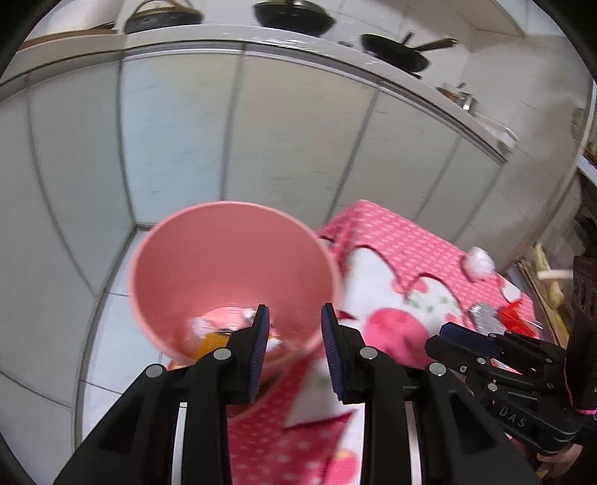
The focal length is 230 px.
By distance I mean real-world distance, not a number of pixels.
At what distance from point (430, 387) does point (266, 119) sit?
2.248ft

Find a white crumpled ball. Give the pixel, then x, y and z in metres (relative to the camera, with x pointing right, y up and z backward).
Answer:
(480,261), at (0.314, -0.013, -0.305)

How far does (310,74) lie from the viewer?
0.486 metres

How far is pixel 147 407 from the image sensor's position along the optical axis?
47 mm

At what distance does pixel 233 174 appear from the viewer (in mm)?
691

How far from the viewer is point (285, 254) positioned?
0.321 meters

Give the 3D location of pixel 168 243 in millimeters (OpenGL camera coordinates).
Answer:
(-160, 13, -253)

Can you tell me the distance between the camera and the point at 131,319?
568 millimetres

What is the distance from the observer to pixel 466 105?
0.704m

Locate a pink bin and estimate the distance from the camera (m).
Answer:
(231, 261), 0.353 m

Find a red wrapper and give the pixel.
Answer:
(517,317)

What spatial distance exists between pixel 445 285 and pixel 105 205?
88.4cm

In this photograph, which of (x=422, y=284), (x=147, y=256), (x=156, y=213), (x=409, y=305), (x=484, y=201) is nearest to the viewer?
(x=147, y=256)

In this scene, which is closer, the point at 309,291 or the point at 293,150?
the point at 309,291

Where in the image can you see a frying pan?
(396, 52)

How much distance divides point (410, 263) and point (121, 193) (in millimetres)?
876

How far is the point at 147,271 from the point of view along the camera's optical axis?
212mm

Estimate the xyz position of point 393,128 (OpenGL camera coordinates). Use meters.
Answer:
(0.308, 0.403, -0.614)

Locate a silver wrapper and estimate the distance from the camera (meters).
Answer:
(485, 317), 0.260 meters

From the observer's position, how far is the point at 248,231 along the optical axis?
319 mm

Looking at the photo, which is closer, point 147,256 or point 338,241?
point 147,256

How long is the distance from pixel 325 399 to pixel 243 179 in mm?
689
